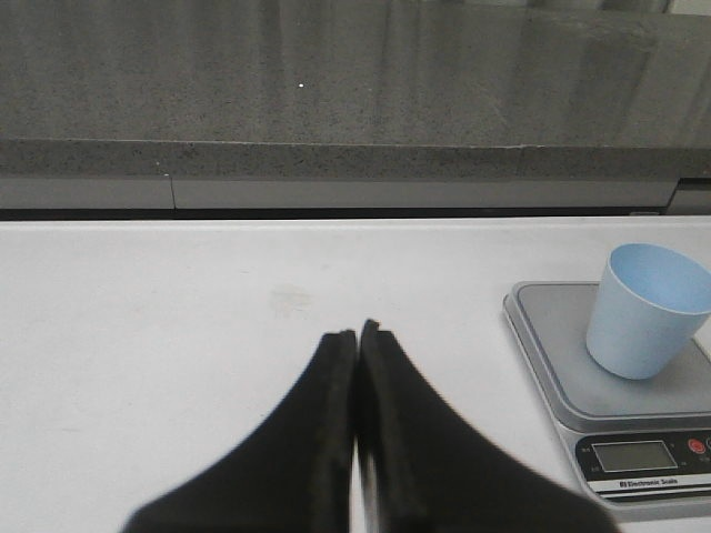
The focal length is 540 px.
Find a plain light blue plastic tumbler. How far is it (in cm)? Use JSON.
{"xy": [640, 327], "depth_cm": 37.5}
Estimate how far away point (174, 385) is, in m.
0.42
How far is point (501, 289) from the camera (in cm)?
54.0
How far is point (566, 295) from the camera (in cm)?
48.4
